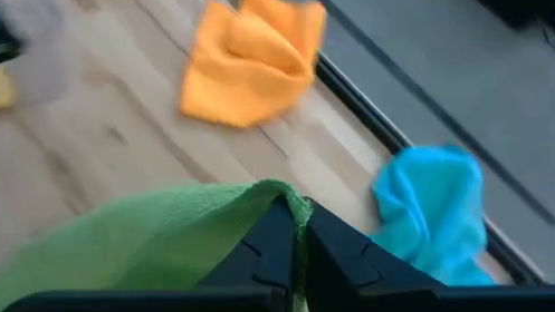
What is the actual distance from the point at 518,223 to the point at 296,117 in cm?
165.7

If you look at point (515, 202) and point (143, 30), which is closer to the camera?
point (143, 30)

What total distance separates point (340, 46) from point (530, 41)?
4.529ft

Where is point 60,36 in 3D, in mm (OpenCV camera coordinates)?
(-271, -150, 442)

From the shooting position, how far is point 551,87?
2.177m

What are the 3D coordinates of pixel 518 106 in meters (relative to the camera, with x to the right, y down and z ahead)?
(1.342, -0.277, 2.032)

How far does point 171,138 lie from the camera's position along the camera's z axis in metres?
0.431

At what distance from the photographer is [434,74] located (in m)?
1.958

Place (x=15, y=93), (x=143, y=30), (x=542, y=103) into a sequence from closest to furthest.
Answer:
(x=15, y=93) → (x=143, y=30) → (x=542, y=103)

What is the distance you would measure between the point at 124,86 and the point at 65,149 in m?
0.104

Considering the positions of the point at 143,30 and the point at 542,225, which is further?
the point at 542,225

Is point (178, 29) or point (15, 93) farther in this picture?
point (178, 29)

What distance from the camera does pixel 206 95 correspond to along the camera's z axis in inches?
18.01

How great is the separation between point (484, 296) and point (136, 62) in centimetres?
48.6

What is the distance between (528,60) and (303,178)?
7.866 feet

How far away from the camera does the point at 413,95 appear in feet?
6.079

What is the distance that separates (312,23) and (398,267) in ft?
1.593

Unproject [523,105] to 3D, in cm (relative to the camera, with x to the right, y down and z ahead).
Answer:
(137.6, -28.5, 204.5)

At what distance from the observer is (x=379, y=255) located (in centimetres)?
7.0

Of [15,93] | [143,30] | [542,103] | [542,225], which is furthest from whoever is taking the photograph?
[542,103]

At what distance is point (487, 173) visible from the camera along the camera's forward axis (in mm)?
1772

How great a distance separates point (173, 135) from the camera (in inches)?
17.10

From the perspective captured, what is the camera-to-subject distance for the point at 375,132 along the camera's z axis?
0.520 meters
